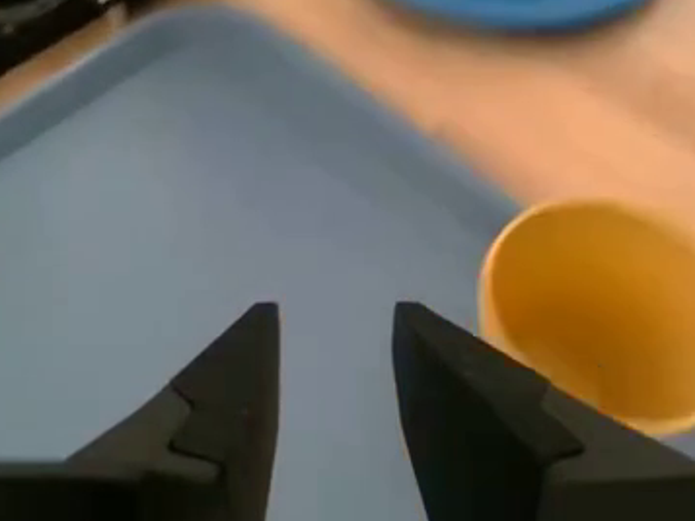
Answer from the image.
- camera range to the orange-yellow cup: 24.3 cm
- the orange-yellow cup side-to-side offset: right: 11.4 cm
